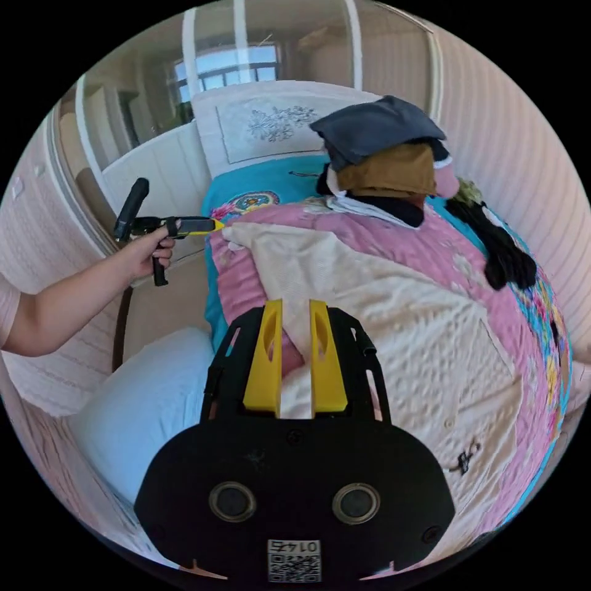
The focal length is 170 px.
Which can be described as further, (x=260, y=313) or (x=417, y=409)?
(x=417, y=409)

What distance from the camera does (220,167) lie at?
2.162 feet

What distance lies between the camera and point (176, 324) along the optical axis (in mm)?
949

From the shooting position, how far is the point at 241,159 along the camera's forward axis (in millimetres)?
663

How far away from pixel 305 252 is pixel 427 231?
401 millimetres

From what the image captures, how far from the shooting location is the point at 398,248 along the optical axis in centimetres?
35.7

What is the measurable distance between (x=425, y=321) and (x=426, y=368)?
0.263 feet

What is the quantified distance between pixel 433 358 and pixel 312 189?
624 mm

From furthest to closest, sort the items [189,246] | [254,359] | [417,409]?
[189,246], [417,409], [254,359]

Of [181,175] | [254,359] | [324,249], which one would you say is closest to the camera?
[254,359]

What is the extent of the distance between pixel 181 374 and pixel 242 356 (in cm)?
24.5

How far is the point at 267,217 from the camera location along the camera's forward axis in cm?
41.8

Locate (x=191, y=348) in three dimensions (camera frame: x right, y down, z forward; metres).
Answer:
(-0.183, 0.083, 0.264)

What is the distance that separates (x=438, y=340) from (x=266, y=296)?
0.321m

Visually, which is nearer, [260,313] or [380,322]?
[260,313]

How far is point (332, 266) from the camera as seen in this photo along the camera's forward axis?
0.327 m

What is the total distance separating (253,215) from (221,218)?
5.04 inches

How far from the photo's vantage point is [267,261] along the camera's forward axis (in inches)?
13.45

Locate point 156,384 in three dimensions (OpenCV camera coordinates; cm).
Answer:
(-22.0, 13.3, 20.1)

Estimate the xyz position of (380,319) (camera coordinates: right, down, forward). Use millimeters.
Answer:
(133, 28, 247)

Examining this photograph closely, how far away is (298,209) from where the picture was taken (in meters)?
0.440

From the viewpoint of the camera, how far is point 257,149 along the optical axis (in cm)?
64.4

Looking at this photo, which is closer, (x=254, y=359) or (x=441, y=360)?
(x=254, y=359)
